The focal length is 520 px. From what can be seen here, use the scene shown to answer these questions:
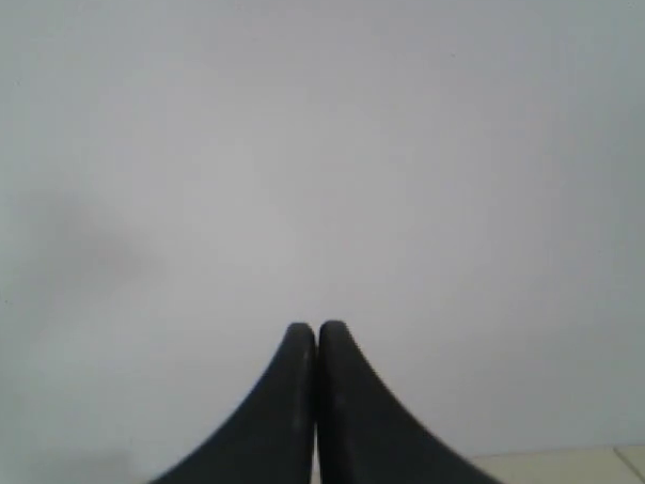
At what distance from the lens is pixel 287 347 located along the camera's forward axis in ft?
0.34

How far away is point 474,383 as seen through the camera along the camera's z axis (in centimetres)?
65.6

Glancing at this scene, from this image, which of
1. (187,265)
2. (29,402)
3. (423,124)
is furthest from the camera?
(29,402)

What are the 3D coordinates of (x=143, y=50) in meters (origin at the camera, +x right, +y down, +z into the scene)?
(-0.178, -0.190, 0.518)

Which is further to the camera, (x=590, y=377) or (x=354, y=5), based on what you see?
(x=590, y=377)

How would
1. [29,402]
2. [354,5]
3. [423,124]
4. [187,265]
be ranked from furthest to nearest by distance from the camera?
[29,402]
[187,265]
[423,124]
[354,5]

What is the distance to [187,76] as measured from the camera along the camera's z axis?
0.53 m

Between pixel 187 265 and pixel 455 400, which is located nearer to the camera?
pixel 187 265

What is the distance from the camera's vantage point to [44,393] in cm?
64.0

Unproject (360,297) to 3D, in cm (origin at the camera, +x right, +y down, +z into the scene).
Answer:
(4.4, 6.5, 61.7)

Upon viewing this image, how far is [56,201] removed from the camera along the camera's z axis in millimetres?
569

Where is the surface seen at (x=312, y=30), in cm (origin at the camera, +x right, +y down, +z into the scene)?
(-1.0, -21.1, 51.9)

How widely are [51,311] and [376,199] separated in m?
0.39

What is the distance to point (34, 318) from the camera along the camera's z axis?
611mm

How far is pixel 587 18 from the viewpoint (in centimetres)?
52.5

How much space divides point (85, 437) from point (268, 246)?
0.33m

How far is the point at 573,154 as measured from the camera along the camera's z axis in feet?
1.87

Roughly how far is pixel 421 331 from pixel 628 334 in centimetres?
24.7

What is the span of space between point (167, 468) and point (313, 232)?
1.170 feet

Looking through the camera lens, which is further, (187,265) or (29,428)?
(29,428)

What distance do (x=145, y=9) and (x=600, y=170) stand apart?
0.50m

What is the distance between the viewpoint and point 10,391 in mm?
638

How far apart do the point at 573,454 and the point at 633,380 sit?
119 millimetres
